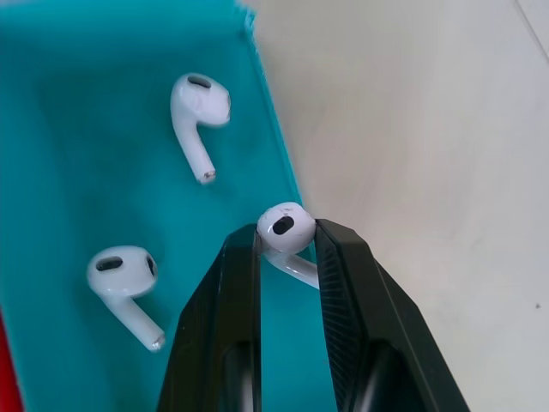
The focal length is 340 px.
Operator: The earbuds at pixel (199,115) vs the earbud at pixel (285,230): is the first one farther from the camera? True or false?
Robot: True.
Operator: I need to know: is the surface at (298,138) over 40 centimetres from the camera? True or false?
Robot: False.
